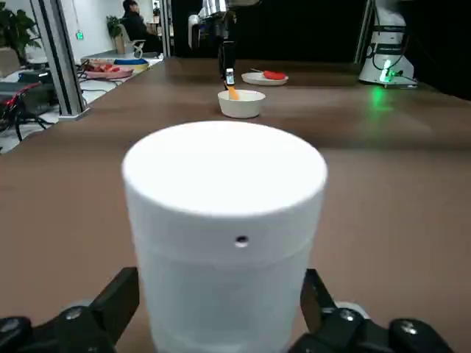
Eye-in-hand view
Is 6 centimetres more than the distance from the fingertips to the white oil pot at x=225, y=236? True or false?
False.
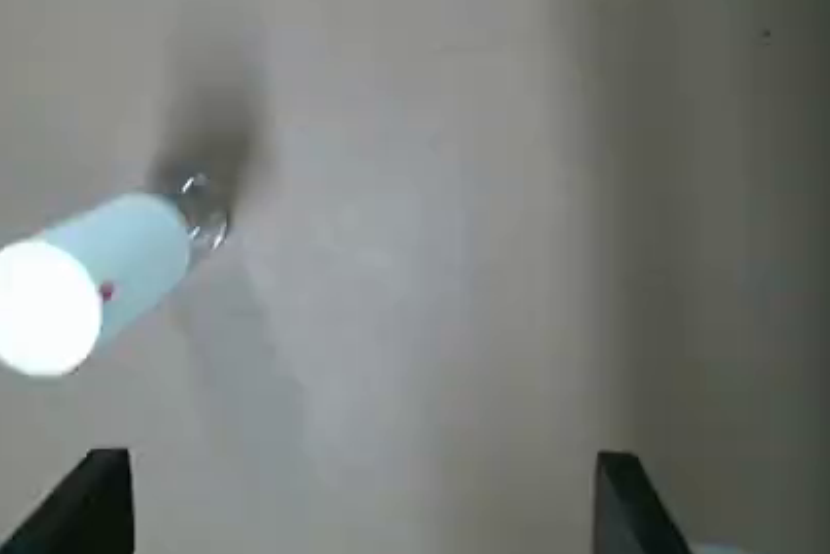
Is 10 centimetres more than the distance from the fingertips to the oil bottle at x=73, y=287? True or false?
False.
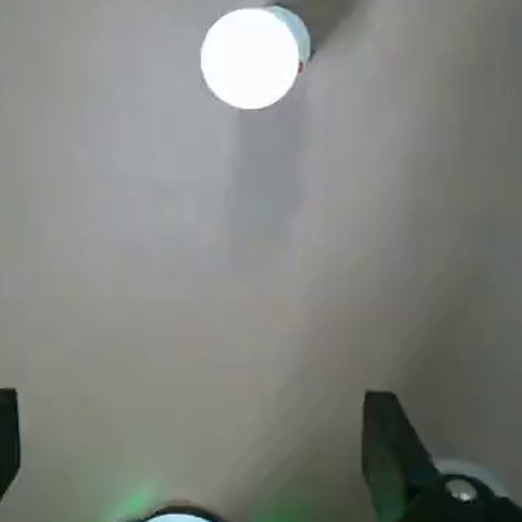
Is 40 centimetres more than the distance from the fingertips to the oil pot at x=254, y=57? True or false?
True.
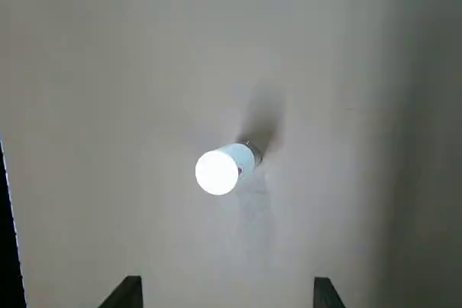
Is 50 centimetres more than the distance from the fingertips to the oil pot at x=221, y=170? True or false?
True.
